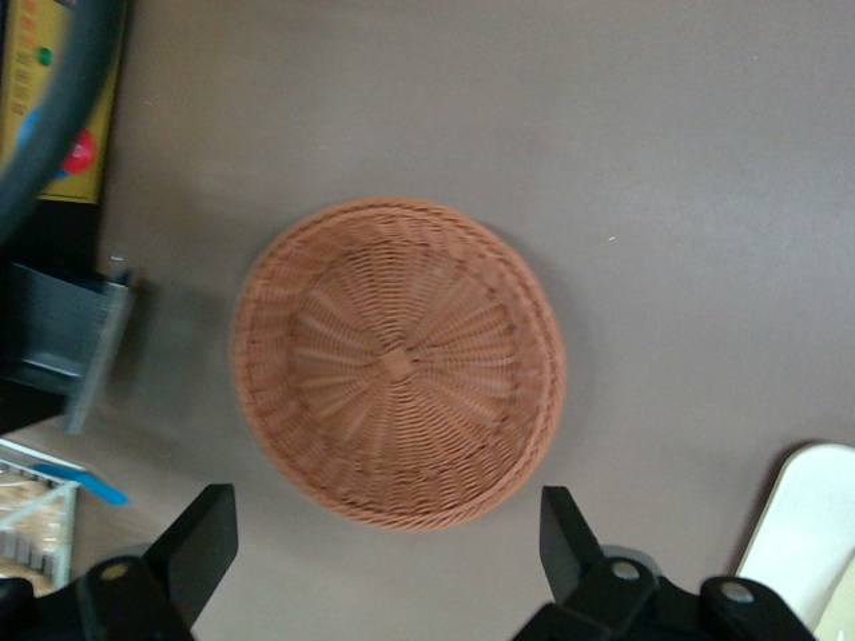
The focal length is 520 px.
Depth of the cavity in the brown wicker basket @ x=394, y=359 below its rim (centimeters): 4.3 cm
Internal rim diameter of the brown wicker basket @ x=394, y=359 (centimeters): 27.6 cm
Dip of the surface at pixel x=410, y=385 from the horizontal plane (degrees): 2°
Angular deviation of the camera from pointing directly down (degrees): 16°
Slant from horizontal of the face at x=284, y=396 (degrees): 51°
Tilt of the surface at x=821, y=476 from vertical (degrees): 89°
